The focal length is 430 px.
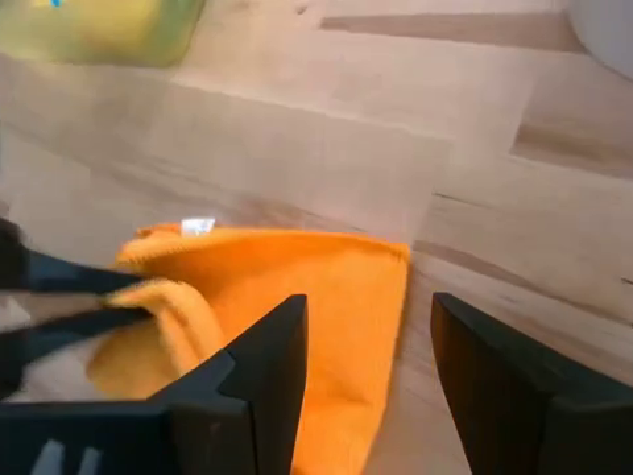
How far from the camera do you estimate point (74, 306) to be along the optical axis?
0.276 metres

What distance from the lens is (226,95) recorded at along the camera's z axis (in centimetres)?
24.8

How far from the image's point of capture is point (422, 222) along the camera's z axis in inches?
6.86

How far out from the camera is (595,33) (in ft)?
0.506

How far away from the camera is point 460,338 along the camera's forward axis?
0.084 metres

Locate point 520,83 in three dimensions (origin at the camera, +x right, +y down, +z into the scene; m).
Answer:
(0.081, -0.061, 0.165)

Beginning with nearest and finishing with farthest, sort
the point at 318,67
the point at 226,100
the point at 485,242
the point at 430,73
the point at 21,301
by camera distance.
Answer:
the point at 485,242, the point at 430,73, the point at 318,67, the point at 226,100, the point at 21,301

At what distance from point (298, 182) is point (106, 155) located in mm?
163

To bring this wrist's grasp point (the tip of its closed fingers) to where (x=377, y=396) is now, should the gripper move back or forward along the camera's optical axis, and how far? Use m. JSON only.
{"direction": "forward", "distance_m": 0.057}

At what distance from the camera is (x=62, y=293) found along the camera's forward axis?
19.8cm

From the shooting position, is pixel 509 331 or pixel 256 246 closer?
pixel 509 331

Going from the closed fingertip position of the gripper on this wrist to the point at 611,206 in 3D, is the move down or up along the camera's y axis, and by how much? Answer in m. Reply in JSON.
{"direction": "up", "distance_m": 0.030}

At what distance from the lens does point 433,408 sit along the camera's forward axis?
15.7cm

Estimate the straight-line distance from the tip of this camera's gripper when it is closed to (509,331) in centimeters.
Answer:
3.7

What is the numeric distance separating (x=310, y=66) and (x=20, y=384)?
0.625 feet

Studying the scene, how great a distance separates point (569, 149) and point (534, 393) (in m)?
0.123

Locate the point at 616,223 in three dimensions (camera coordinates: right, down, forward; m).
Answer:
(0.102, -0.005, 0.140)

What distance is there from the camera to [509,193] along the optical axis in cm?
15.9

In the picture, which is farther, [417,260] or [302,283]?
[302,283]

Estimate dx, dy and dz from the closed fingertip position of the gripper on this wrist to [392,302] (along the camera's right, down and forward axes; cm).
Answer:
(1.6, 0.7, 6.2)

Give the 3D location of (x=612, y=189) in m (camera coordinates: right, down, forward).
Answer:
(0.102, -0.017, 0.142)

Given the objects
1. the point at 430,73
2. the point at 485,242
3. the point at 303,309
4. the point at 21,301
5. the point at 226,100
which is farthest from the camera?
the point at 21,301

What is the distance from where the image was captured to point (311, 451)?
17.3cm

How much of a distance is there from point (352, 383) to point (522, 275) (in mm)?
78

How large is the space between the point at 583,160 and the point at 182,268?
0.182m

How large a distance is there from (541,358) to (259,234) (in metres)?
0.150

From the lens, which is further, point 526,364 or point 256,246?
point 256,246
